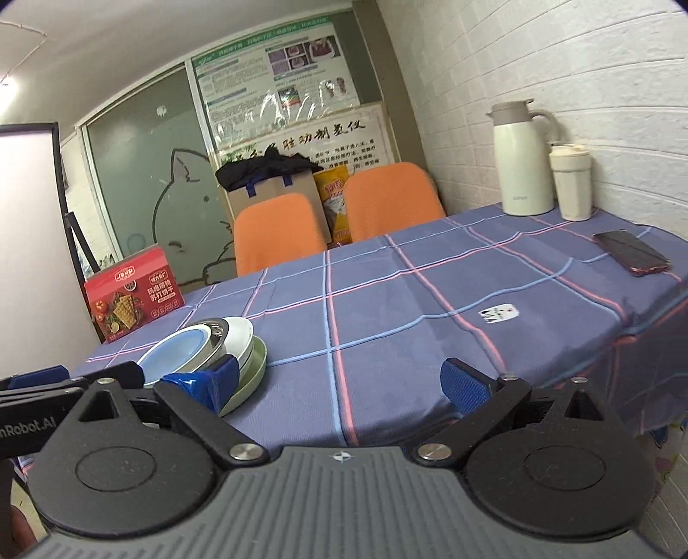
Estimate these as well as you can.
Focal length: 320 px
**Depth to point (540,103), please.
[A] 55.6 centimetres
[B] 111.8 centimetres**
A

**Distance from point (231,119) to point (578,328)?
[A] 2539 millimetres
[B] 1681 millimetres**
B

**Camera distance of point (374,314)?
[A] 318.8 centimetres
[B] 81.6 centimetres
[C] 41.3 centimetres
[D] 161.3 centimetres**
C

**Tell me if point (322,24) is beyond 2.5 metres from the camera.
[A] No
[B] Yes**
A

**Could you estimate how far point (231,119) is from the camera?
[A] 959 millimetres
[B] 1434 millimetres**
B

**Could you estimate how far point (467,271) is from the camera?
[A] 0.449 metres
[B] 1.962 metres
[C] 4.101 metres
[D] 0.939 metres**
A

